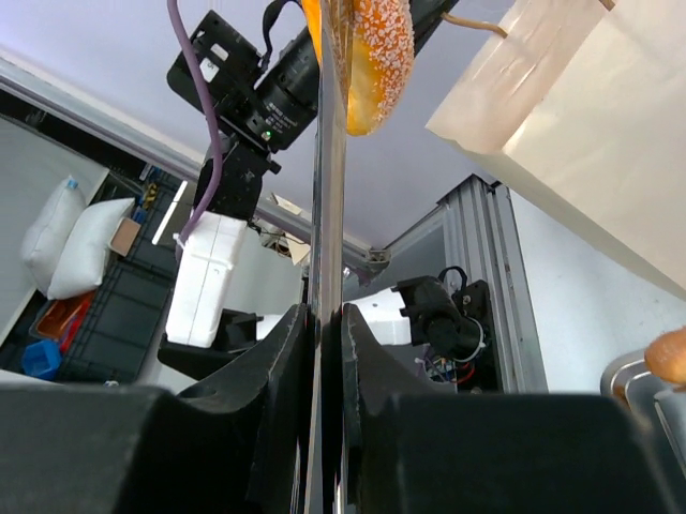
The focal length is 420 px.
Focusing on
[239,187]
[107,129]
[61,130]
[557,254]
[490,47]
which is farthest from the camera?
[61,130]

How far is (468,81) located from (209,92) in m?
0.215

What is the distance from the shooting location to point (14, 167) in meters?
2.493

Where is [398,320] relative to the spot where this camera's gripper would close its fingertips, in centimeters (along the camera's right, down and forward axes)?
(7.6, 5.6, 38.4)

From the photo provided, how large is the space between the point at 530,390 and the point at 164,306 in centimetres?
224.9

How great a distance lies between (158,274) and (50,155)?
43.36 inches

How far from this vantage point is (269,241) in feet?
5.207

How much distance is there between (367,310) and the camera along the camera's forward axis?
0.547m

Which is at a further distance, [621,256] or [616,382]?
[616,382]

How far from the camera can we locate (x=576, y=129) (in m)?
0.253

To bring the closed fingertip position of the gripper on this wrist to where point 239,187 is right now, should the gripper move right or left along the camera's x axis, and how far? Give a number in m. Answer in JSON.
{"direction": "left", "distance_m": 0.092}

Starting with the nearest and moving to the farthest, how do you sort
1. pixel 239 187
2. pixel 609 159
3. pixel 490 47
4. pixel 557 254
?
pixel 609 159 < pixel 490 47 < pixel 239 187 < pixel 557 254

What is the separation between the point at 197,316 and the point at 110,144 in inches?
17.56

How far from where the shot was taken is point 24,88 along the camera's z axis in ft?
2.141

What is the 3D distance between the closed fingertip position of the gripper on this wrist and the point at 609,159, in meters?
0.229

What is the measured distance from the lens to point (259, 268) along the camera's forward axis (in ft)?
9.625

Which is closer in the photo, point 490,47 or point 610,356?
point 490,47

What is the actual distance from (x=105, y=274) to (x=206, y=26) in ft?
7.548

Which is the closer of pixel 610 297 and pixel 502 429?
pixel 502 429

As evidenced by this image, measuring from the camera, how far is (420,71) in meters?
0.615

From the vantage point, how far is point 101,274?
7.386ft

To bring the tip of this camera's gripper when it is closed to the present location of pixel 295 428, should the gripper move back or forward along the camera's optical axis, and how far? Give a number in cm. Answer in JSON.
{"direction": "back", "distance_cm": 4.5}

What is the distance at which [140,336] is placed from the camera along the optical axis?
7.348 ft

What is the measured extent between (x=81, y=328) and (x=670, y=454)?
7.809ft

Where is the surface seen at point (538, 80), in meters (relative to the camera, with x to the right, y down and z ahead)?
(0.162, -0.152, 0.346)

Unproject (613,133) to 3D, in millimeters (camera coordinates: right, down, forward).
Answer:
(169, -81, 259)

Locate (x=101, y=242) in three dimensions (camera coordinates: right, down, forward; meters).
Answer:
(-1.353, -0.117, 2.326)
